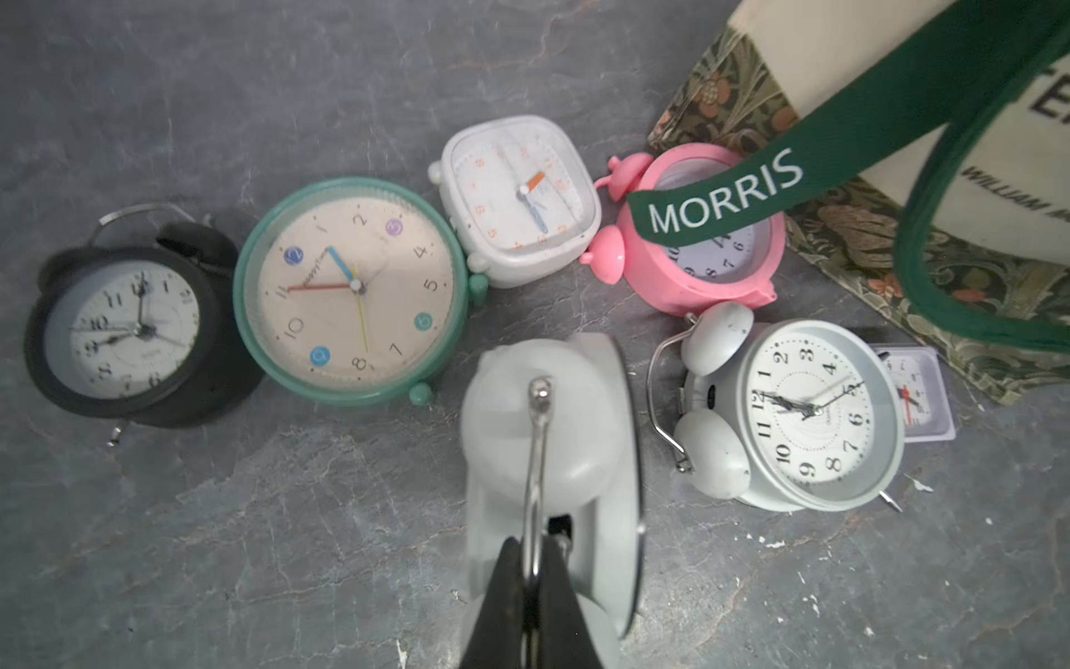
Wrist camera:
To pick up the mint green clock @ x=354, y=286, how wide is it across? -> roughly 12.5 centimeters
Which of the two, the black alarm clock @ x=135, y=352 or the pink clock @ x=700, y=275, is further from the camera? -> the pink clock
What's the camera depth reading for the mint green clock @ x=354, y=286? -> roughly 21.1 centimeters
